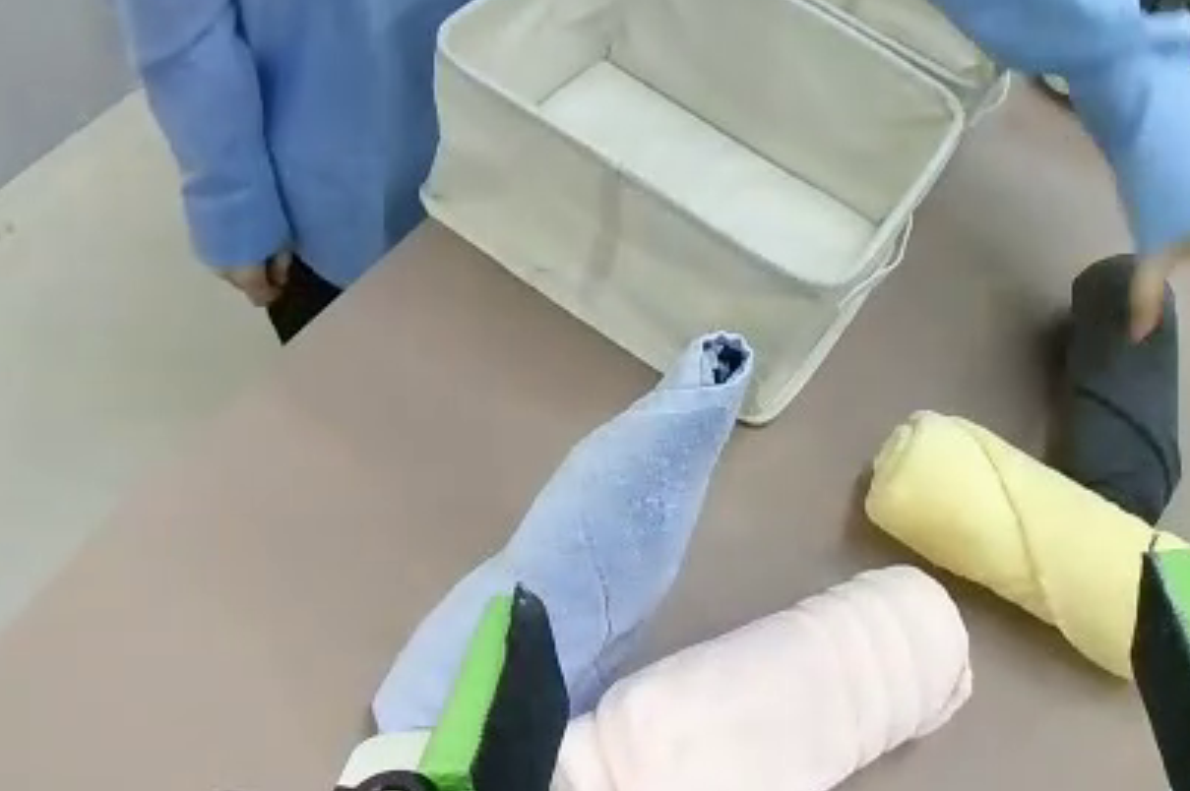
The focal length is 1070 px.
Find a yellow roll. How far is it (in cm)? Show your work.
Location: (978, 506)
Edge pixels: (990, 590), (1055, 474)
Apparent span = sqrt((1055 - 990)**2 + (590 - 474)**2) = 133 px
True span ~ 7.8 cm
Depth = focal length * true span / apparent span = 1070 * 7.8 / 133 = 62.8 cm
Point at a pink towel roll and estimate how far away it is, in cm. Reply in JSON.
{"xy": [742, 727], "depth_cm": 46.5}
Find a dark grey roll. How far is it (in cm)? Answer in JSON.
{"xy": [1114, 441], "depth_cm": 64.6}
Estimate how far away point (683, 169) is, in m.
0.761
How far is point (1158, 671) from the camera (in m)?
0.120
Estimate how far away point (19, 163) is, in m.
1.615
